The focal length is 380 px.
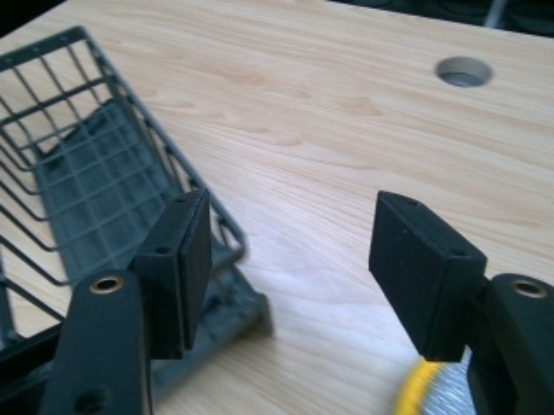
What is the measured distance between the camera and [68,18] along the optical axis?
507 millimetres

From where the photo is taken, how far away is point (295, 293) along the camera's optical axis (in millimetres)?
234

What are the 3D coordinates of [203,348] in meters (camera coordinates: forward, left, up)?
(0.186, 0.037, -0.071)

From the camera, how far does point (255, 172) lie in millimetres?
300

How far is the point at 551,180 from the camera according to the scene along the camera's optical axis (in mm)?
272

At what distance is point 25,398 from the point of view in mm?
59

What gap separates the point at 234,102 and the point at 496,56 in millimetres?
254

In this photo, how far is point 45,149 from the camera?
33.9 centimetres

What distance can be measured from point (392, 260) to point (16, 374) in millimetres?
81

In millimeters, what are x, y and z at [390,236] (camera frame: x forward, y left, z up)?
(94, -28, -7)

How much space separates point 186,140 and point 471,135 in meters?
0.237

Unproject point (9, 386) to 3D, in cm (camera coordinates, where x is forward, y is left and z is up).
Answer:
(6.0, 4.4, -3.0)

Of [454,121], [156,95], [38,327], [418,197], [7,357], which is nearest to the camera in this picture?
[7,357]

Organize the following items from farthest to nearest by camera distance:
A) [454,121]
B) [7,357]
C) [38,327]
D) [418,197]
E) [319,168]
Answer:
[454,121] > [319,168] > [418,197] > [38,327] > [7,357]

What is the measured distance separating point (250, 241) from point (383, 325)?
0.330 feet

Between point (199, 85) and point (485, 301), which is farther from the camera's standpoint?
point (199, 85)

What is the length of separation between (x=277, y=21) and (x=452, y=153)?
0.270 metres

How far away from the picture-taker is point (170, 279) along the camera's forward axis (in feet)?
0.237

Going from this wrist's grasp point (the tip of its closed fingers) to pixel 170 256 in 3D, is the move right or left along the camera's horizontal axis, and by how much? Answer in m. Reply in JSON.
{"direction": "left", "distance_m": 0.024}

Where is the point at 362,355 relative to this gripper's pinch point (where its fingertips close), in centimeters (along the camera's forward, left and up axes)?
(9.6, -4.3, -7.5)

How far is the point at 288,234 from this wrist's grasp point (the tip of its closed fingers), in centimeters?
14.9

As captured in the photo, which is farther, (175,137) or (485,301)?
(175,137)

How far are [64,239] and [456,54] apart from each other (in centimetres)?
38.7

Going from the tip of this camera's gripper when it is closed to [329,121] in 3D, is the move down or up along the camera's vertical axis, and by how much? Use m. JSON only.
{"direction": "up", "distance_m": 0.081}

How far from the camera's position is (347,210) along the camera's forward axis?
0.885 feet

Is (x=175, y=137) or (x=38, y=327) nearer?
(x=38, y=327)

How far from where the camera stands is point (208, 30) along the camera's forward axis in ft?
1.469
